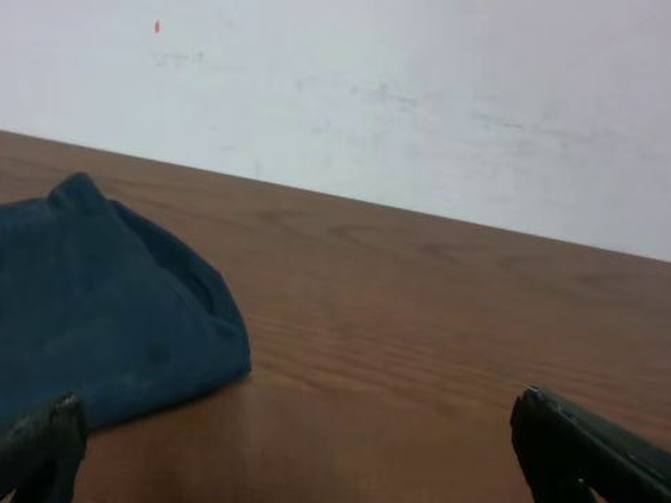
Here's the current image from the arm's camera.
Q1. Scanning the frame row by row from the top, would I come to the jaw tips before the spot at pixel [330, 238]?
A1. no

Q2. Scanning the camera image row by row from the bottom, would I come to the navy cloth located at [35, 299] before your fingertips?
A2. no

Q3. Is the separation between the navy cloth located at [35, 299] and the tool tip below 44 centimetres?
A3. yes

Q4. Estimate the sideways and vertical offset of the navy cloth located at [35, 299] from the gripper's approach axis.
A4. 18.4 centimetres left, 9.5 centimetres down

